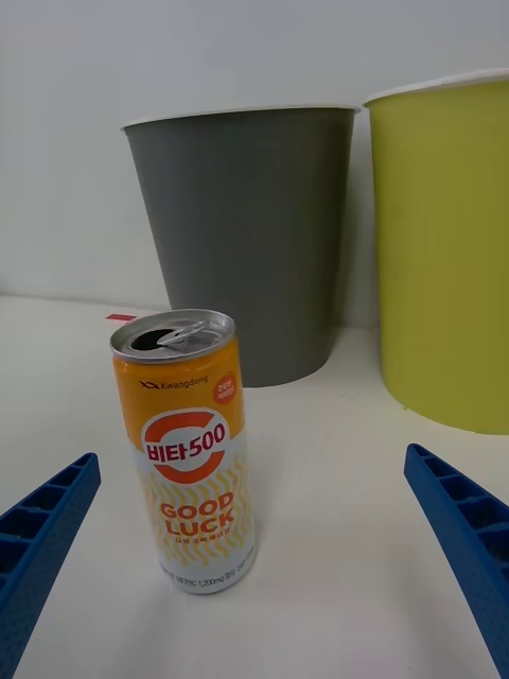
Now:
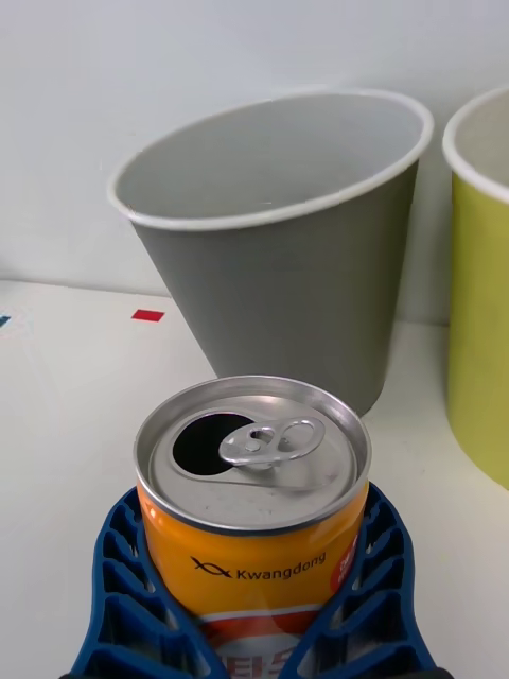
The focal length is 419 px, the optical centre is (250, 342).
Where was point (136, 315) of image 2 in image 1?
[110, 317]
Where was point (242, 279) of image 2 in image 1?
[208, 176]
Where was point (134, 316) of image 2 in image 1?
[108, 317]
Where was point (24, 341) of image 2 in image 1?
out of view
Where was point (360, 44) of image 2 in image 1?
[314, 88]
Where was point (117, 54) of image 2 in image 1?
[141, 90]
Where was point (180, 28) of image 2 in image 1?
[190, 73]
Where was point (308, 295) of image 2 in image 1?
[257, 201]
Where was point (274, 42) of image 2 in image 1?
[255, 85]
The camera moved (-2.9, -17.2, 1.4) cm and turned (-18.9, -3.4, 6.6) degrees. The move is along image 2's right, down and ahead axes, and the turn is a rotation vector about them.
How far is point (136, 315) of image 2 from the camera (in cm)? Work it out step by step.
In image 1: (110, 317)
Lens distortion: small
Corrected for the turn = (110, 317) rotated by (18.9, 3.4, -6.6) degrees = (118, 189)
Shift in y = 189 - 315 = -126 px
Pixels from centre = 189 - 342 = -153 px
Depth = (focal length · move down - pixels from centre · move ahead) / shift = (419 · (-17.2) - (-153) · 1.4) / (-126) = (-7206.8 - (-214.2)) / (-126) = -6992.6 / (-126) = 55.5 cm
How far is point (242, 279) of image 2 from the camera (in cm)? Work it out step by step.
In image 1: (208, 176)
Lens distortion: small
Corrected for the turn = (208, 176) rotated by (18.9, 3.4, -6.6) degrees = (195, -7)
Shift in y = -7 - 279 = -286 px
Pixels from centre = -7 - 342 = -349 px
Depth = (focal length · move down - pixels from centre · move ahead) / shift = (419 · (-17.2) - (-349) · 1.4) / (-286) = (-7206.8 - (-488.6)) / (-286) = -6718.2 / (-286) = 23.5 cm
